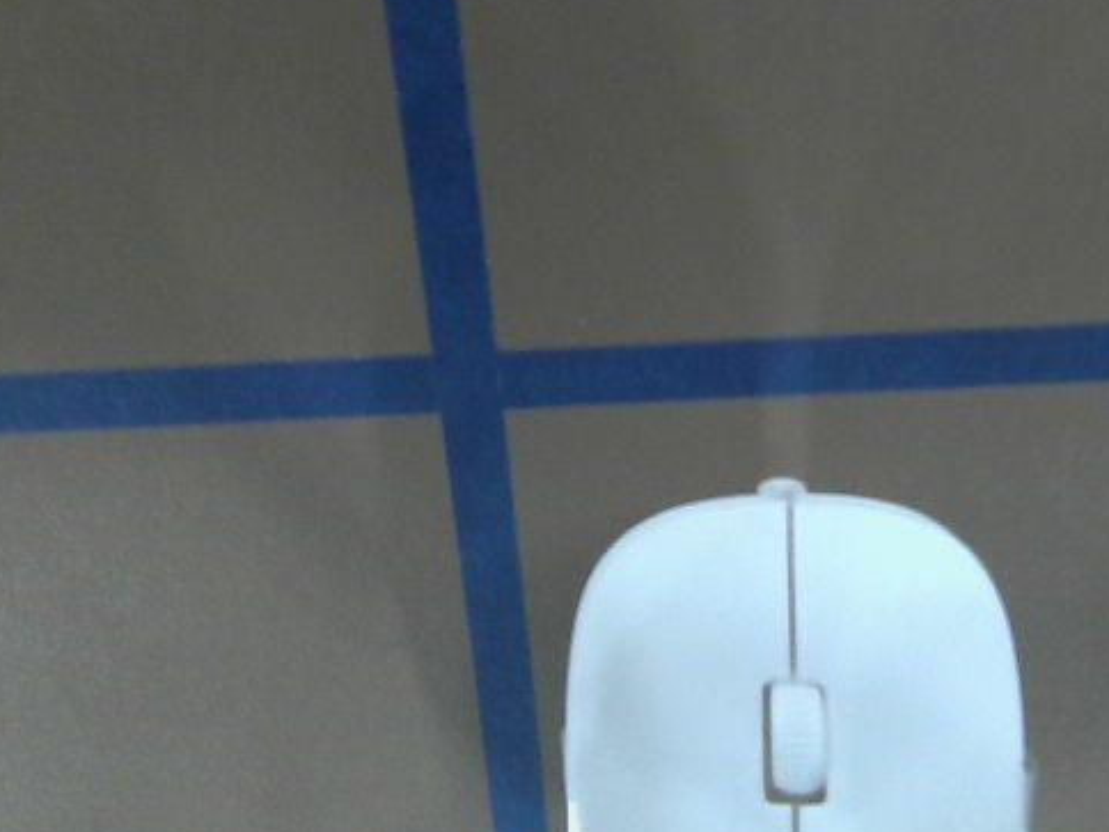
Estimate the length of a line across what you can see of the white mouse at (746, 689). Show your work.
Real span ≈ 5.7 cm
Edges: (569, 689), (1018, 689)
Span in the image = 1018 − 569 = 449 px
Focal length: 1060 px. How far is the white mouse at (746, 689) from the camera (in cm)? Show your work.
Distance from the camera = focal length × real span ÷ span in the image = 1060 × 5.7 ÷ 449 = 13.5 cm
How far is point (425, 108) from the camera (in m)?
0.154
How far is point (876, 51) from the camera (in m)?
0.153
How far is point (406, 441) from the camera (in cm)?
17.2
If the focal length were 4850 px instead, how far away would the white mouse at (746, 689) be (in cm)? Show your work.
Distance from the camera = focal length × real span ÷ span in the image = 4850 × 5.7 ÷ 449 = 61.6 cm
